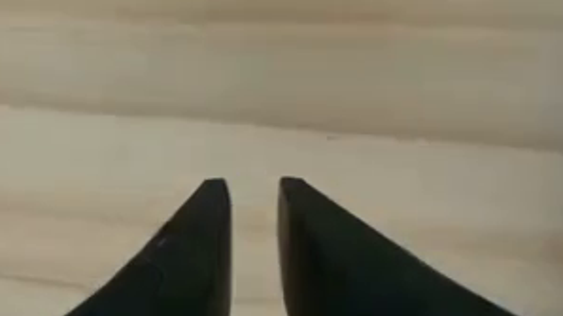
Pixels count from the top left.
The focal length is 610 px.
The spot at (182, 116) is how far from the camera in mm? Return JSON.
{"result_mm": 165}
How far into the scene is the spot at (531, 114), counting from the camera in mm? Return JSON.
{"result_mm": 162}
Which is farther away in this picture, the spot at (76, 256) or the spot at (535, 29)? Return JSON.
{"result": "spot at (76, 256)"}
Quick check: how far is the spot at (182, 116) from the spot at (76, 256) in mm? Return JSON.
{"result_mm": 56}
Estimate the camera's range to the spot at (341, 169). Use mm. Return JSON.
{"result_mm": 168}
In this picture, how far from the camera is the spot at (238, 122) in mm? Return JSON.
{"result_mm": 165}
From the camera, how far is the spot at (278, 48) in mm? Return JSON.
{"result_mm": 158}
